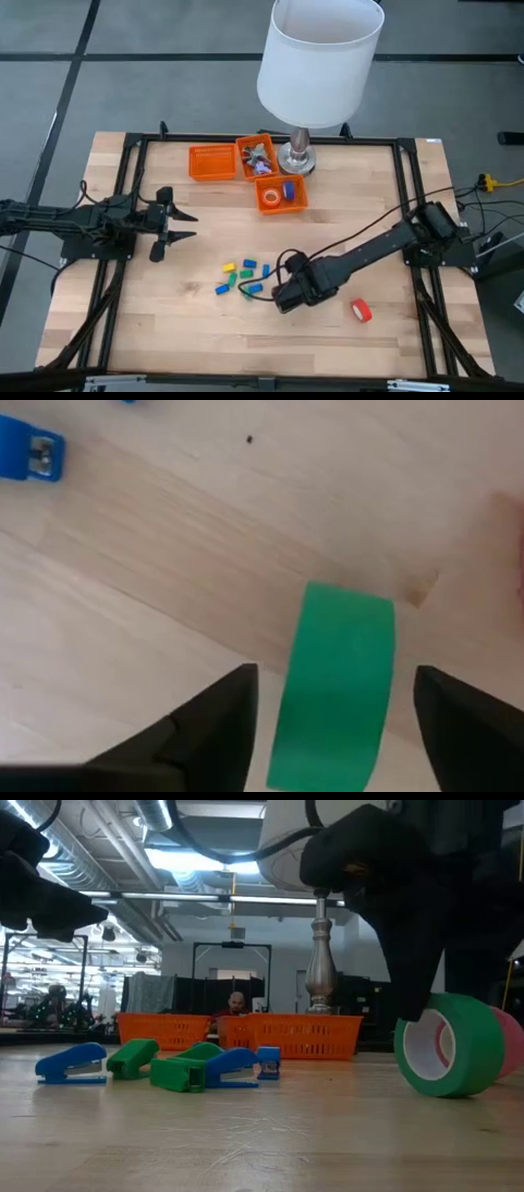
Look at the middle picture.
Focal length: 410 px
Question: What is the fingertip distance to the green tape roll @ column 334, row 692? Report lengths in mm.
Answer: 17

